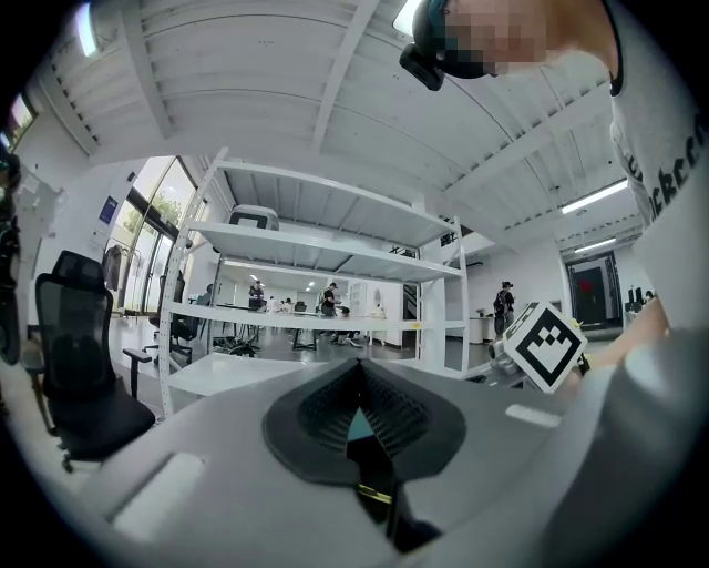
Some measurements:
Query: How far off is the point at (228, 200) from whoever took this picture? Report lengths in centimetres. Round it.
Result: 469 centimetres
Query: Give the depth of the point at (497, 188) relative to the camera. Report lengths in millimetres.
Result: 1874 millimetres
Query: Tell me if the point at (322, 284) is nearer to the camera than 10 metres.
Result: Yes
